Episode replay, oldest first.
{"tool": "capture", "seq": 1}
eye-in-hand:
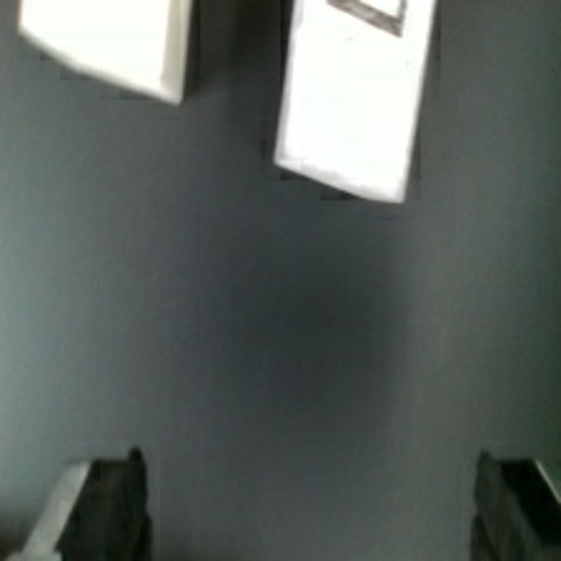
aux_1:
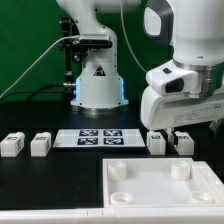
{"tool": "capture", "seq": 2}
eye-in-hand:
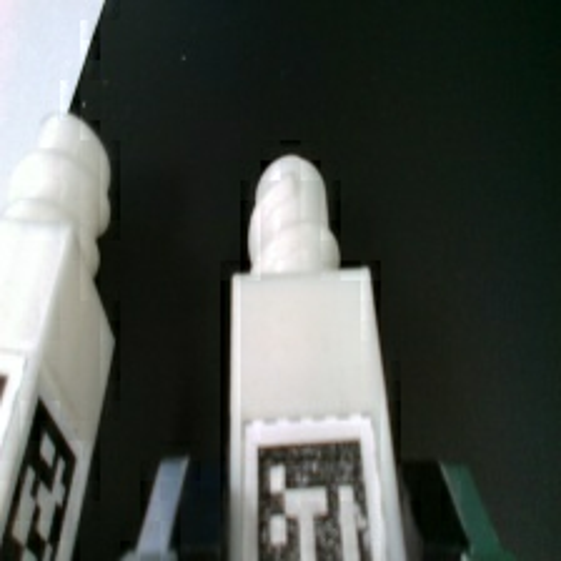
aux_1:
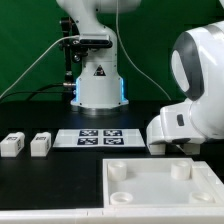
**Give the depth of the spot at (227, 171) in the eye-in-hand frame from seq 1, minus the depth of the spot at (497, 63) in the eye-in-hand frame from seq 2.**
-1.3 inches

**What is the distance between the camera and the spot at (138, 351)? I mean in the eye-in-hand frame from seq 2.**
4.3 inches

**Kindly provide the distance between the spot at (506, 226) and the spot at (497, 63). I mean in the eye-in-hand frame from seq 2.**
1.9 inches

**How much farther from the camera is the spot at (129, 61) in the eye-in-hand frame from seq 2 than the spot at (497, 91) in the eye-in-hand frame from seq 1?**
0.8 inches

